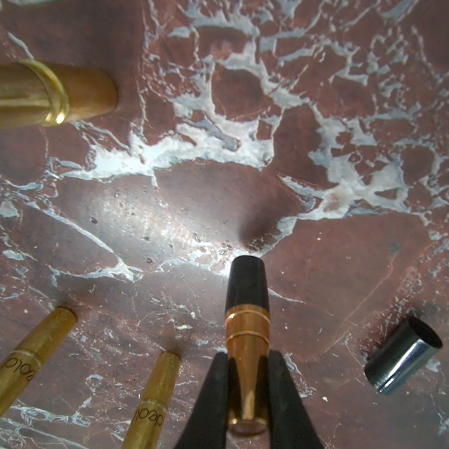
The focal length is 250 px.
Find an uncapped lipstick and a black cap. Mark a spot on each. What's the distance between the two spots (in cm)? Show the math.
Uncapped lipstick: pixel (245, 307), depth ~ 10.5 cm
Black cap: pixel (402, 356), depth ~ 15.0 cm
Gap in the image plane ~ 10.2 cm
Depth gap = 15.0 - 10.5 = 4.5 cm
Distance = sqrt(gap in the image plane**2 + depth gap**2) = sqrt(10.2**2 + 4.5**2) = 11.1 cm
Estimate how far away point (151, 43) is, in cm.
10.7
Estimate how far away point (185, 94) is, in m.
0.12
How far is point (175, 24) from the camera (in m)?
0.10
